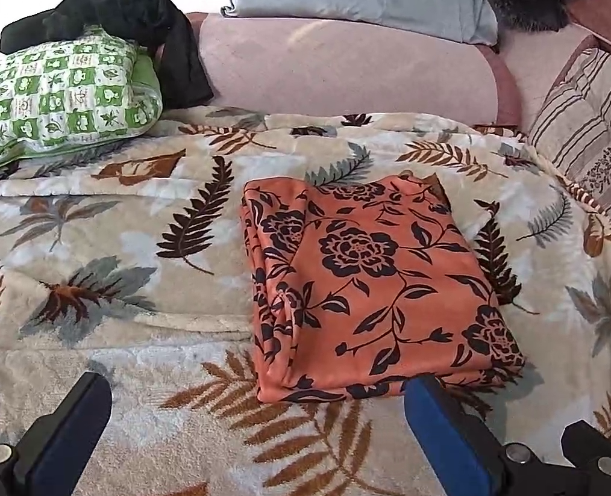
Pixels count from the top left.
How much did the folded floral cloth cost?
Can't tell from the photo.
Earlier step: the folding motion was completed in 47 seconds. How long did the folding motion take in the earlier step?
47 seconds
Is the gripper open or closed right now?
The gripper is open.
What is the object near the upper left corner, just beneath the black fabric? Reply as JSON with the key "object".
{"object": "green and white checked pillow"}
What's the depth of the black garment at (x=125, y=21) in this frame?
22 inches
